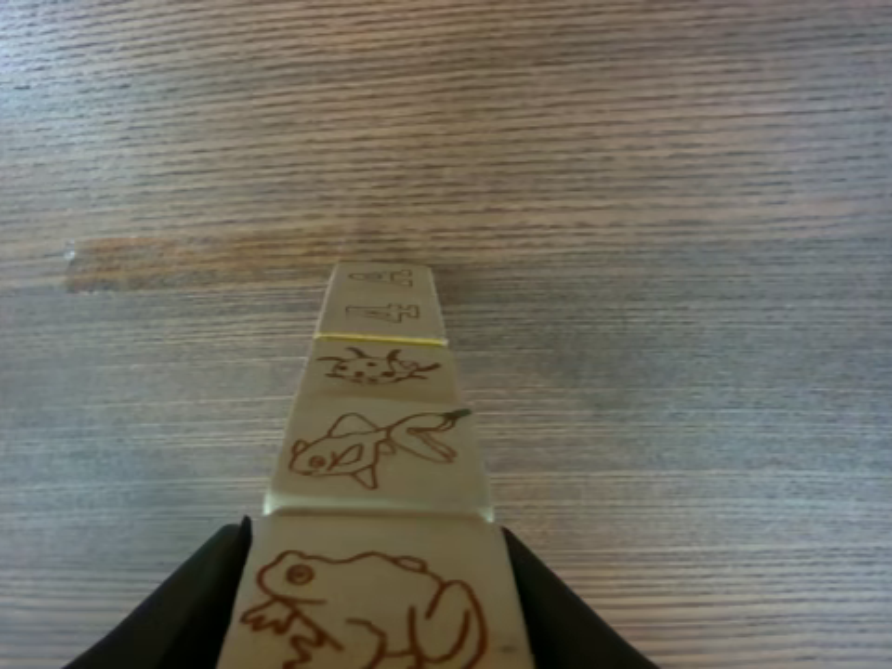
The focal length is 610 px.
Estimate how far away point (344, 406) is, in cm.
10.0
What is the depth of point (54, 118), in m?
0.176
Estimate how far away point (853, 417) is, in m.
0.202
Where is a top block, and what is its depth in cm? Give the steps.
Position in the image: (381, 307)
Opposite edges: (325, 299), (439, 306)
Apparent span = √((439 − 325)² + (306 − 299)²) = 114 px
True span ≈ 2.9 cm
Depth = focal length × true span / apparent span = 610 × 2.9 / 114 = 15.5 cm
